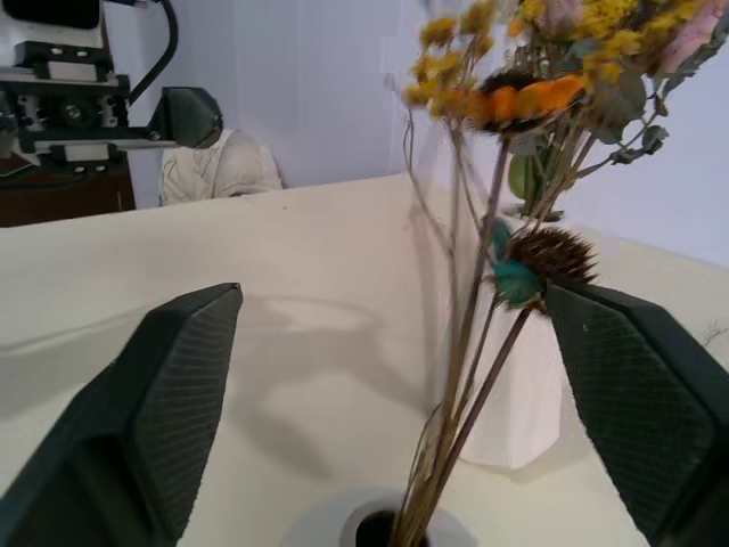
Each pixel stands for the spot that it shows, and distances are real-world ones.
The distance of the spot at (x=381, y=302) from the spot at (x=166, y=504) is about 15.2 inches.
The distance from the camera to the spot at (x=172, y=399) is 2.6 inches.
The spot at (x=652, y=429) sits 2.6 inches from the camera.
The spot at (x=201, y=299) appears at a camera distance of 3.3 inches.
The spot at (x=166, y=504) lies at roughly 2.6 inches from the camera.
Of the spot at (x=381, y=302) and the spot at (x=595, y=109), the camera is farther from the spot at (x=381, y=302).
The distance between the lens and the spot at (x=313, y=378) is 13.2 inches.
